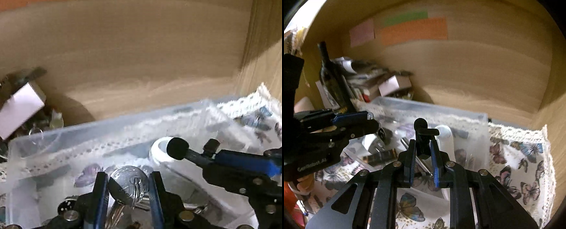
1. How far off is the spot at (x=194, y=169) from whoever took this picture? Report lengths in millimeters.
229
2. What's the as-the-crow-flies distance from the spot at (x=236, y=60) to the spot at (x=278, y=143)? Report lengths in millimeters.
215
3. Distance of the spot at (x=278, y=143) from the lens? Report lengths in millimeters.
312
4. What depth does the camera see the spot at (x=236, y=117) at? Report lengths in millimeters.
364
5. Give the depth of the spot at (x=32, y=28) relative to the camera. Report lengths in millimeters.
224
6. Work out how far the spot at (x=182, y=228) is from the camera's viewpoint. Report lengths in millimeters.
71
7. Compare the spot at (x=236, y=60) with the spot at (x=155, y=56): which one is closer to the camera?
spot at (x=155, y=56)
